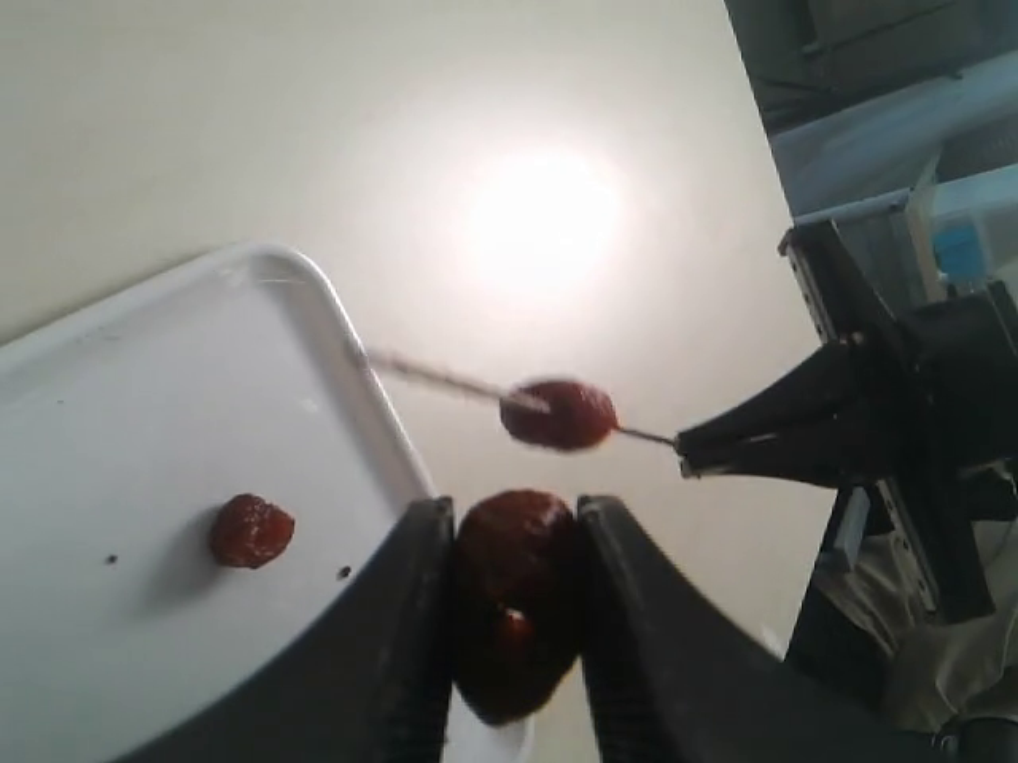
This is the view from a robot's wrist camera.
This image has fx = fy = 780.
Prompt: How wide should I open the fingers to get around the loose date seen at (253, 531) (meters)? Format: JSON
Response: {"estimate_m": 0.024}

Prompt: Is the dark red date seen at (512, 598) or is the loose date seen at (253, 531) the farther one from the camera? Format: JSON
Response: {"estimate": "loose date"}

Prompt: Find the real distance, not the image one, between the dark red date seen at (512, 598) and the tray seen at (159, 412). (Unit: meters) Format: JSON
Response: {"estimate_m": 0.193}

